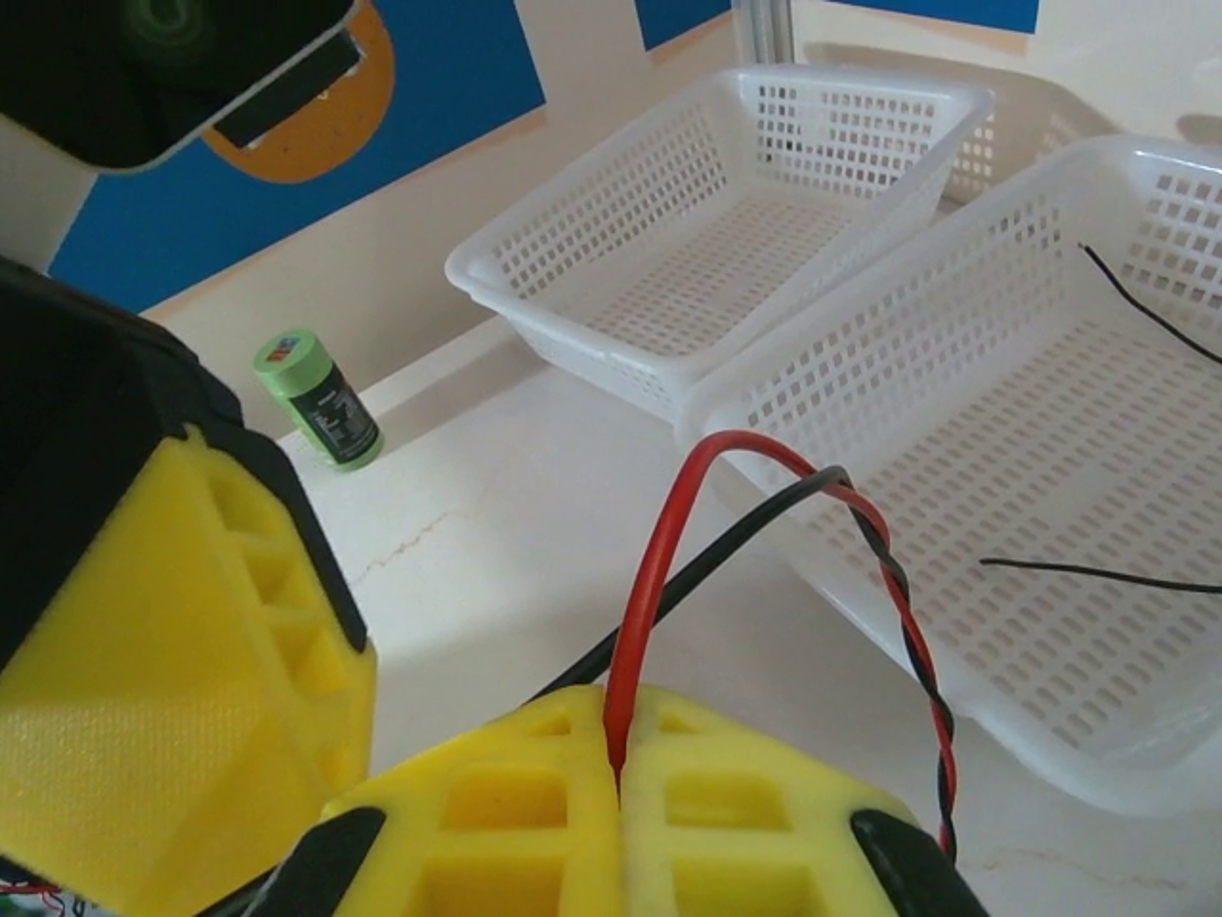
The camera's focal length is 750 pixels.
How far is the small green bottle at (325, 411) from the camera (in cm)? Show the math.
Physical span ≈ 11.2 cm
Edge pixels: (275, 338), (361, 464)
Apparent span = √((361 − 275)² + (464 − 338)²) = 153 px
Depth = focal length × physical span / apparent span = 750 × 11.2 / 153 = 54.9 cm
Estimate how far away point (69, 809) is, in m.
0.09
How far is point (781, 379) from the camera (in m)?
0.41
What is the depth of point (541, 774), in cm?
7.2
